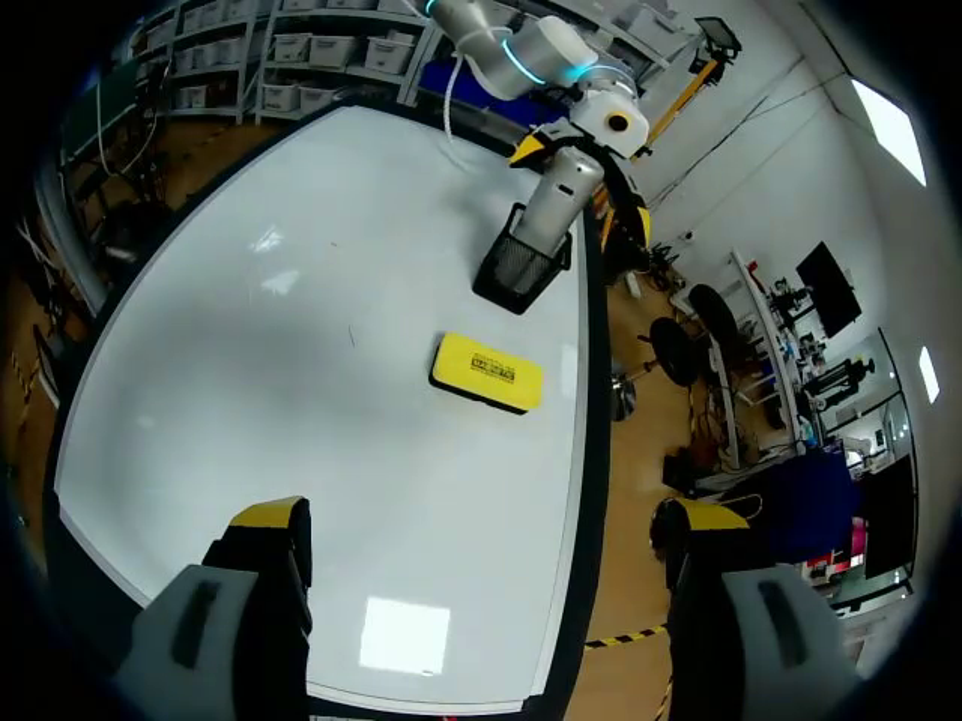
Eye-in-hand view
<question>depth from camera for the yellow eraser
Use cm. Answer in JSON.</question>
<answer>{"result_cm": 29.6}</answer>
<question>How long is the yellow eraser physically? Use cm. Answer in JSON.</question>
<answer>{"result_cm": 10.8}</answer>
